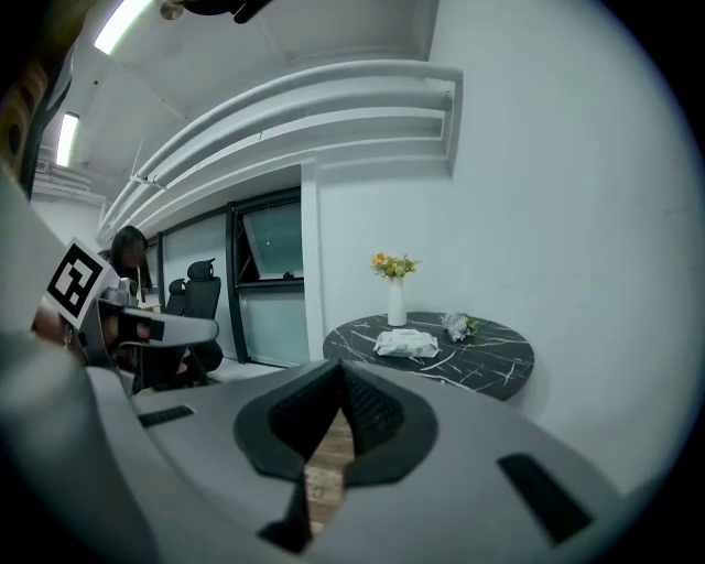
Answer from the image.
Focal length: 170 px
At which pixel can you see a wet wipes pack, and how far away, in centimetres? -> (407, 344), 47.2 centimetres
